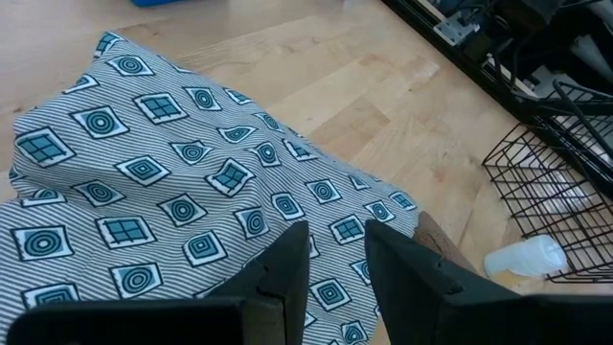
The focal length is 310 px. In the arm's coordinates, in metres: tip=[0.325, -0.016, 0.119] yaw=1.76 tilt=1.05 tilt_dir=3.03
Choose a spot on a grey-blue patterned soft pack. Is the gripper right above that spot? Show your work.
Grey-blue patterned soft pack: at (165, 178)
Spot straight below the gripper: (237, 306)
Gap right in the picture ≈ -0.062 m
Gap up in the picture ≈ 0.040 m
Picture right, in the arm's axes = (cos(yaw), sin(yaw)) = (cos(1.76), sin(1.76)) = (-0.188, 0.982)
Picture up, in the arm's axes = (-sin(yaw), cos(yaw)) = (-0.982, -0.188)
Move = gap right * picture right + gap up * picture up = -0.062 * (-0.188, 0.982) + 0.040 * (-0.982, -0.188) = (-0.028, -0.068) m
Goal = tip + move = (0.325, -0.016) + (-0.028, -0.068) = (0.297, -0.084) m
Distance to move = sqrt((-0.028)^2 + (-0.068)^2) = 0.074 m
Lined up (within 0.02 m)? 0.074 >= 0.02, so no
